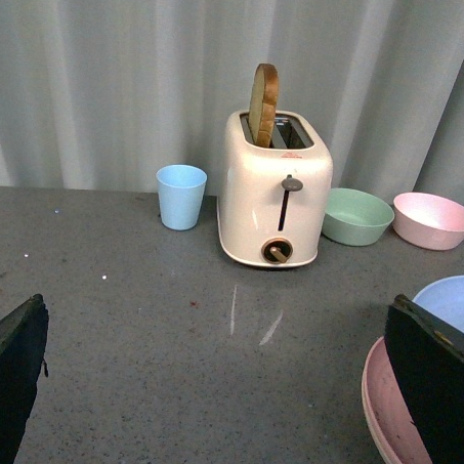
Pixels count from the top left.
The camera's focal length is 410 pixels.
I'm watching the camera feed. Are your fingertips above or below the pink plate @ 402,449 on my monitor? above
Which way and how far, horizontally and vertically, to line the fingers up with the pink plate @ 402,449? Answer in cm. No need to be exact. right by 18 / down by 26
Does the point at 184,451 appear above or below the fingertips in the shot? below
